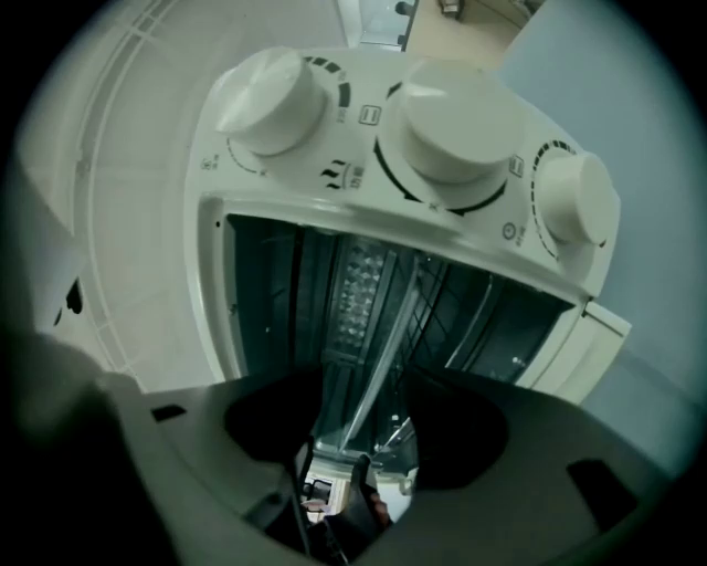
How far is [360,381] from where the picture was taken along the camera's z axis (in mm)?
346

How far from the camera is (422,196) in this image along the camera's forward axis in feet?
0.132

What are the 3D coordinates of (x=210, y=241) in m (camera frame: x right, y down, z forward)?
(-0.070, -0.019, 0.060)

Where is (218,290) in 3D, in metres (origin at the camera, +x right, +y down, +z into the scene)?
(-0.075, 0.005, 0.071)

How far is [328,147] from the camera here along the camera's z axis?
0.038 metres

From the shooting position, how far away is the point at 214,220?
5.7 centimetres

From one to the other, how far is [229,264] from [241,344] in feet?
0.195

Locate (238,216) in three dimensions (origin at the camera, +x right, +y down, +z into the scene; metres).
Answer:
(-0.058, -0.031, 0.065)

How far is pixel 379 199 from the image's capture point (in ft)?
0.140

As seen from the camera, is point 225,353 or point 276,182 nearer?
point 276,182

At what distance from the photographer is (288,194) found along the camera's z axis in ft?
0.148

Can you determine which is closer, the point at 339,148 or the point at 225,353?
the point at 339,148

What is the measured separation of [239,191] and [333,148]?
0.124 feet

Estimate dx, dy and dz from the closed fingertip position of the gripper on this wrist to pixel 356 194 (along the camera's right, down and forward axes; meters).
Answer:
(0.006, -0.077, -0.064)

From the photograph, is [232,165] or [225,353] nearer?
[232,165]

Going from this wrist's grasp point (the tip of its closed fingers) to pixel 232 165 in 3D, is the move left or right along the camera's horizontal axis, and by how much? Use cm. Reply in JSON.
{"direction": "left", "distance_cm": 3.9}

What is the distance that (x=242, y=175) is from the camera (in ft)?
0.147

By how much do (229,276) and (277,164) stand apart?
6.4 centimetres

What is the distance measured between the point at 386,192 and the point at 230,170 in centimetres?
5.7

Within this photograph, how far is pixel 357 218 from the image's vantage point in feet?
0.149

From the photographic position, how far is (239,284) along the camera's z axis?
8.2 centimetres

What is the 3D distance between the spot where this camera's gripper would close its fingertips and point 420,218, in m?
0.098
